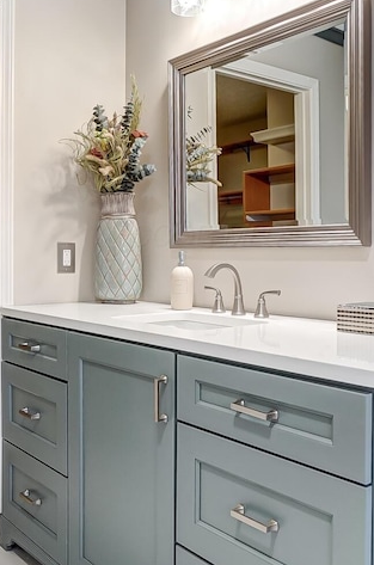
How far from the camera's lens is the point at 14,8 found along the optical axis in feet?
7.74

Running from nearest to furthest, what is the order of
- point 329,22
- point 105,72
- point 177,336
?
point 177,336, point 329,22, point 105,72

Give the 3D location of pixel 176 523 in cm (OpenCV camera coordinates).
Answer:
(-2, 58, 153)

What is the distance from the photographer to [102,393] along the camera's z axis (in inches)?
70.7

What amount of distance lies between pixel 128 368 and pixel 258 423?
1.63 feet

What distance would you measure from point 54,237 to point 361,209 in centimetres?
132

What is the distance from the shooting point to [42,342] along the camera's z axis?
6.85 feet

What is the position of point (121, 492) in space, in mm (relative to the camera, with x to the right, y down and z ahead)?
(-180, 578, 1734)

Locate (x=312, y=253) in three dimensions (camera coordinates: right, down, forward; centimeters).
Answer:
(41, -10, 195)

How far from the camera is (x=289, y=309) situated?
6.60 feet

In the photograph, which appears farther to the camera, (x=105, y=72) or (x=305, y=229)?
(x=105, y=72)

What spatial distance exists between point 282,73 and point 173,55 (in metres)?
0.65

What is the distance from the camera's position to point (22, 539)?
226cm

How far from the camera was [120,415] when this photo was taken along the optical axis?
5.67 ft

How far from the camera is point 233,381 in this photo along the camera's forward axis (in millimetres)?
1344

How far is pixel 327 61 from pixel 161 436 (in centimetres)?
122

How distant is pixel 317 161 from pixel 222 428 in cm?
94

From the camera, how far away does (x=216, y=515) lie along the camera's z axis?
1.42 metres

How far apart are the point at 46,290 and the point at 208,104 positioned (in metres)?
1.01

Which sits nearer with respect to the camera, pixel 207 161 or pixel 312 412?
pixel 312 412

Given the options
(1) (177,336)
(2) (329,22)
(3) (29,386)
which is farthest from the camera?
(3) (29,386)

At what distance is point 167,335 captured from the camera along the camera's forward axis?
1.54m
